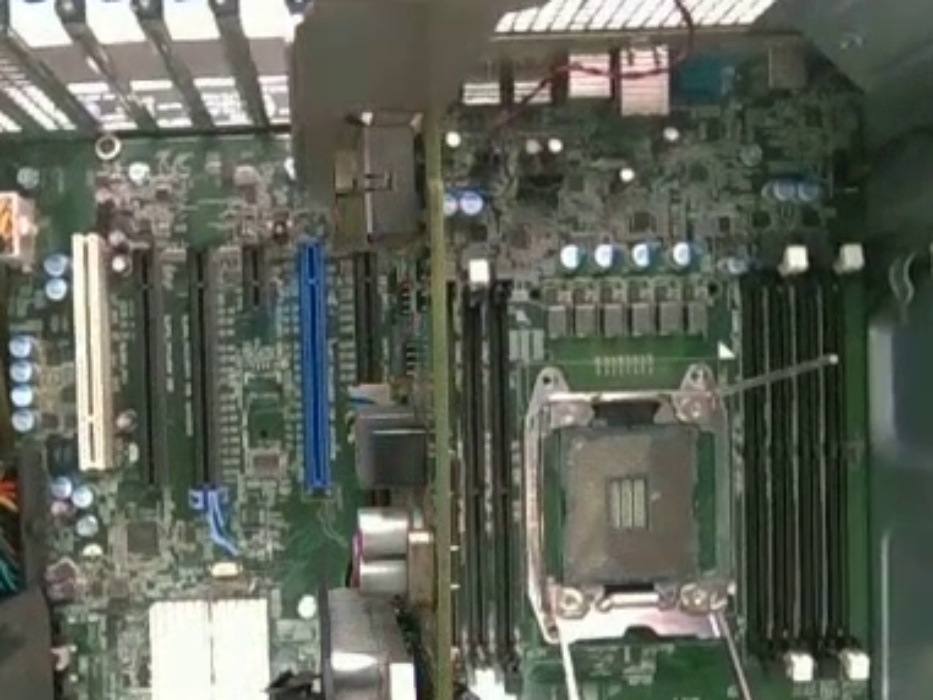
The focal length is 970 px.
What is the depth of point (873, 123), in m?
0.35
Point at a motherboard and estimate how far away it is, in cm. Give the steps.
Pixel: (226, 400)
Opposite edges: (43, 490), (863, 450)
Size in pixels = sqrt((863 - 43)^2 + (490 - 450)^2) = 821 px
Real size: about 30.6 cm
Depth = focal length * real size / size in pixels = 970 * 30.6 / 821 = 36.2 cm
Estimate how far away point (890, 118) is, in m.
0.33
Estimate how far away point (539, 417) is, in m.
0.36
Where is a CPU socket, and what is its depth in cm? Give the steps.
Pixel: (625, 468)
Opposite edges: (624, 392), (630, 629)
Size in pixels = sqrt((630 - 624)^2 + (629 - 392)^2) = 237 px
Real size: about 8.7 cm
Depth = focal length * real size / size in pixels = 970 * 8.7 / 237 = 35.6 cm
